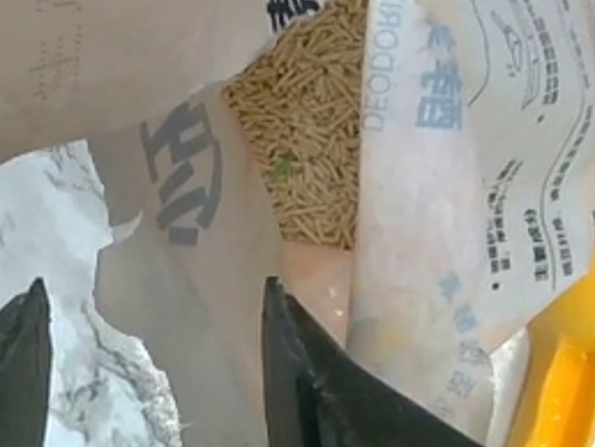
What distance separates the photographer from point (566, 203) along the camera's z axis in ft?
0.781

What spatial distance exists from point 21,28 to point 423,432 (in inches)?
2.34

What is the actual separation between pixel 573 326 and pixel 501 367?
38 millimetres

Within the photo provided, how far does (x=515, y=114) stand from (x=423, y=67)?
0.043 meters

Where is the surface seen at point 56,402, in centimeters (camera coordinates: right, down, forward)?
(-9.4, 7.0, 34.9)

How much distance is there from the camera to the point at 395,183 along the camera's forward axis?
171 mm

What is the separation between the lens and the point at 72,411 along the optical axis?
0.349 m

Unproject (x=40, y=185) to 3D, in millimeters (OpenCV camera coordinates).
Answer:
(-98, -14, 338)

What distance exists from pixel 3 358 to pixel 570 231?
0.168 metres

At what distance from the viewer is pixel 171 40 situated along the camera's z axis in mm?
120

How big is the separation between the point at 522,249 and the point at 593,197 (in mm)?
34

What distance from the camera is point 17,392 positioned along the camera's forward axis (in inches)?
4.32

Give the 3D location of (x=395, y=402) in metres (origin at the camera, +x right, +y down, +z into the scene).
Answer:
(0.010, 0.019, 0.099)

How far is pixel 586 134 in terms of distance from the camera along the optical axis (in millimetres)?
235

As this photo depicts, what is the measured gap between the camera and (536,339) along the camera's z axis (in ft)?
1.094

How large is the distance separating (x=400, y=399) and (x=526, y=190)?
0.135m

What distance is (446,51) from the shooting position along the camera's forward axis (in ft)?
0.574

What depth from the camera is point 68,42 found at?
10.3 centimetres
